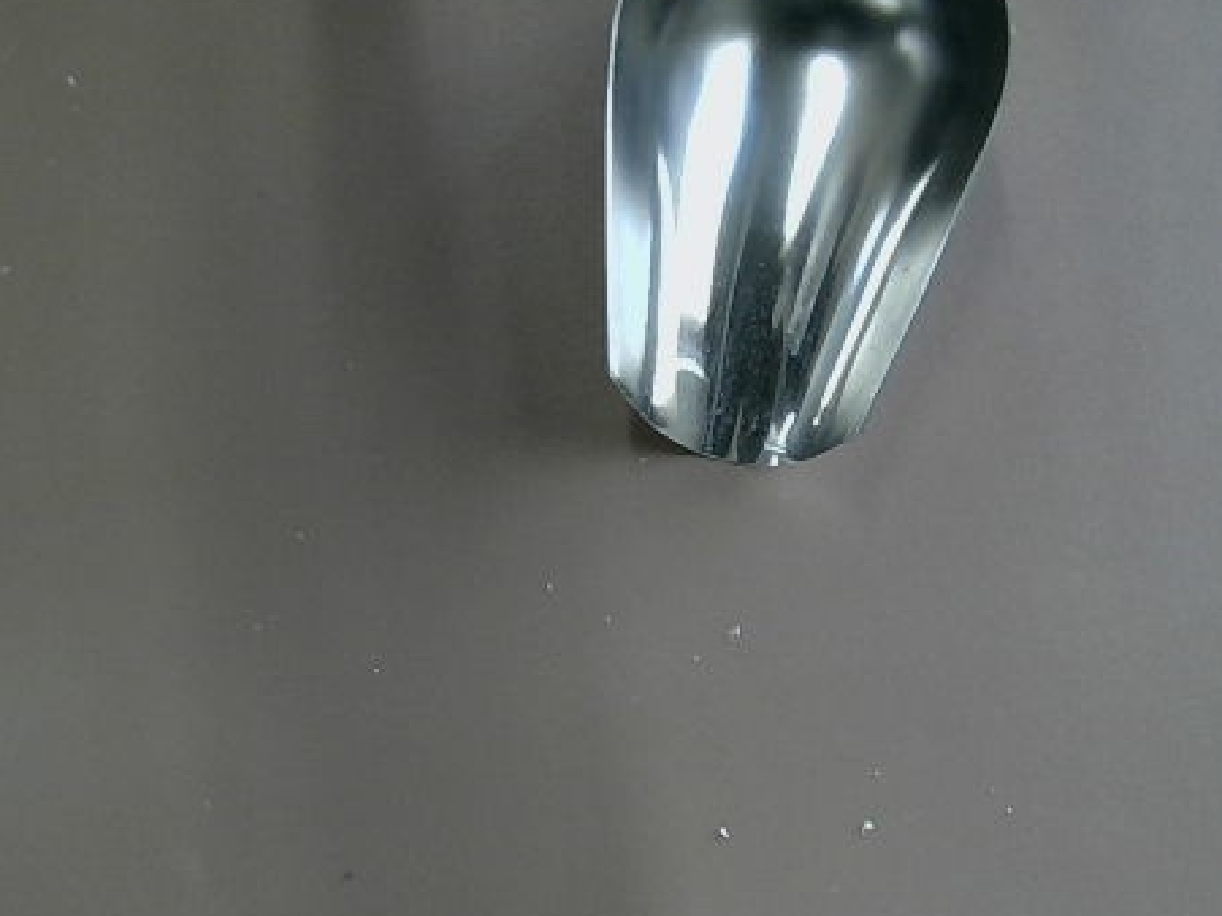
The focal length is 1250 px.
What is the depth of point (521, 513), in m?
0.347
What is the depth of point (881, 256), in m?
0.314
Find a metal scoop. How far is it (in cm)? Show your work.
Location: (803, 107)
Edge pixels: (608, 211), (955, 211)
Apparent size = 955 - 608 = 347 px
Real size ≈ 8.6 cm
Depth = focal length × real size / apparent size = 1250 × 8.6 / 347 = 31.0 cm
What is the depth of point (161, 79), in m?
0.353
